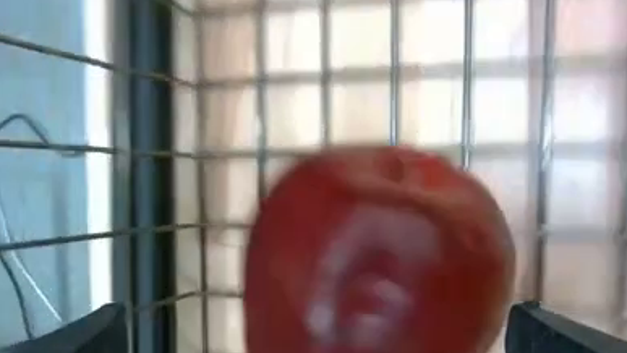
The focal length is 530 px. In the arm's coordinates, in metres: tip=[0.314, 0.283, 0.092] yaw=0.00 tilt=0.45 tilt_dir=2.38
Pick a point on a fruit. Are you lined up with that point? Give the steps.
Fruit: pixel (375, 282)
Spot straight below the gripper: (345, 306)
Gap right in the picture ≈ 0.007 m
Gap up in the picture ≈ 0.007 m
Picture right, in the arm's axes = (cos(yaw), sin(yaw)) = (cos(0.00), sin(0.00)) = (1.000, 0.000)
Picture up, in the arm's axes = (-sin(yaw), cos(yaw)) = (0.000, 1.000)
Move = gap right × picture right + gap up × picture up = 0.007 × (1.000, 0.000) + 0.007 × (0.000, 1.000) = (0.007, 0.007) m
Target = tip + move = (0.314, 0.283) + (0.007, 0.007) = (0.321, 0.290) m
Length of the move = √(0.007² + 0.007²) = 0.010 m
Lined up (within 0.02 m)? 0.010 < 0.02, so yes
